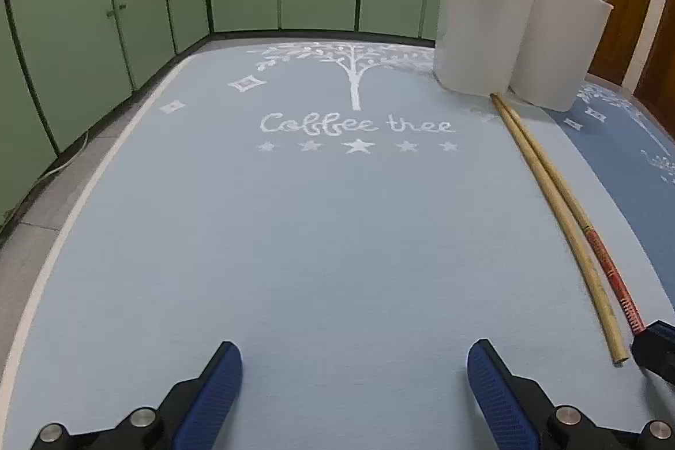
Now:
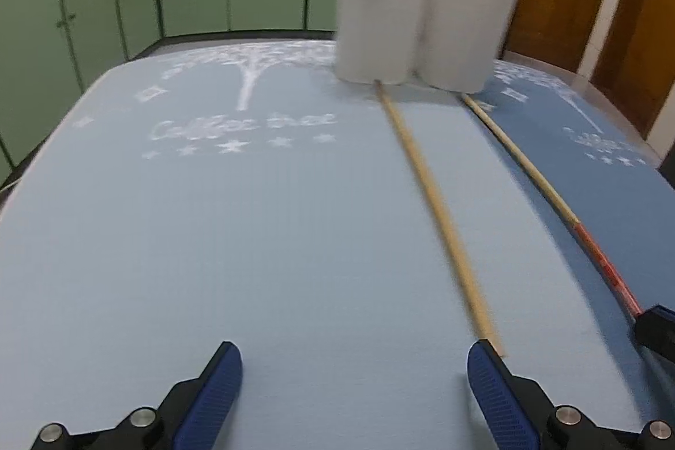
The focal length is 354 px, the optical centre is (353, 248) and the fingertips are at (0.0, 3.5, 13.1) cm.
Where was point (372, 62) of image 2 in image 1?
[475, 74]
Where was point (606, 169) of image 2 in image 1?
[674, 192]
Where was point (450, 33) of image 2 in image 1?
[547, 52]
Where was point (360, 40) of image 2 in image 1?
[465, 52]
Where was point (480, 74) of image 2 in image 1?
[570, 94]
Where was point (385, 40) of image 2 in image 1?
[491, 54]
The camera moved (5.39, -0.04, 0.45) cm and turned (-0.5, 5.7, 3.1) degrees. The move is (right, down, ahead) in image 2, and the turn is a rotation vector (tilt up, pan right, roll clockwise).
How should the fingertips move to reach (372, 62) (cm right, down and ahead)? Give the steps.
In image 1: (475, 74)
Lens distortion: too large to triangulate
Depth by eye ≈ 26.3 cm
Right of the camera ≈ 1.5 cm
Down from the camera ≈ -15.4 cm
From the fingertips = (right, down, depth) − fingertips = (1.5, -15.4, 26.3) − (0.0, 3.5, 13.1) = (1.5, -18.9, 13.2) cm
Is that point where the fingertips would close? no
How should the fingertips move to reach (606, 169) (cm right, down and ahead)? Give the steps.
In image 1: (674, 192)
Lens distortion: too large to triangulate
Depth by eye ≈ 24.4 cm
Right of the camera ≈ 21.8 cm
Down from the camera ≈ -6.8 cm
From the fingertips = (right, down, depth) − fingertips = (21.8, -6.8, 24.4) − (0.0, 3.5, 13.1) = (21.8, -10.3, 11.3) cm
Is that point where the fingertips would close? no
